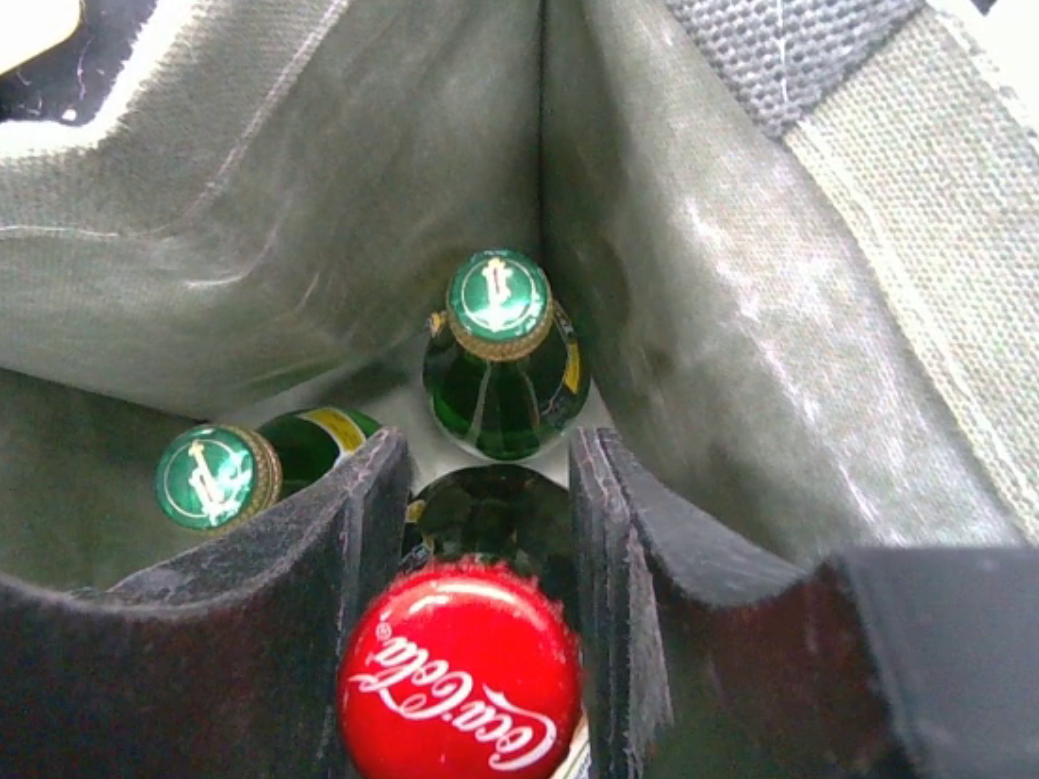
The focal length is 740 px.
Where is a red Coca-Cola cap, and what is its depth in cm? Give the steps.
Position in the image: (462, 670)
Edges: (340, 683), (579, 683)
Apparent size = 579 − 340 = 239 px
True size ≈ 2.9 cm
Distance = focal length × true size / apparent size = 740 × 2.9 / 239 = 9.0 cm
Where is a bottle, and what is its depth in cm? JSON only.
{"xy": [508, 321], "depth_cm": 18.8}
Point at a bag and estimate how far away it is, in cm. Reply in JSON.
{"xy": [843, 295], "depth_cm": 10.7}
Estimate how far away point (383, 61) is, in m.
0.130
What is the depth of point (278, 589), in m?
0.069
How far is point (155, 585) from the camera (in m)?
0.069
